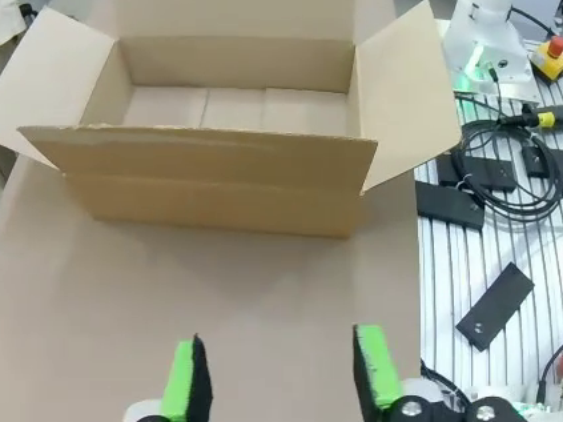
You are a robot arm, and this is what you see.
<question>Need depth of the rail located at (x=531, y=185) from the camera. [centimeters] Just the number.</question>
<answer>82.7</answer>
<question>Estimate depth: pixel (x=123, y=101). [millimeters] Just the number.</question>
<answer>705</answer>
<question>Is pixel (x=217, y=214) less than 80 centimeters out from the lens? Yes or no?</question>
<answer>Yes.</answer>
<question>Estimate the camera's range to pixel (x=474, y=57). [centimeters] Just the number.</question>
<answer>90.5</answer>
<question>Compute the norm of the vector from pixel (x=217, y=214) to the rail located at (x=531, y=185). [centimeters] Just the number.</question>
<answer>60.5</answer>
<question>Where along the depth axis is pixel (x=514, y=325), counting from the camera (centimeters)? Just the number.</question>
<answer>69.3</answer>
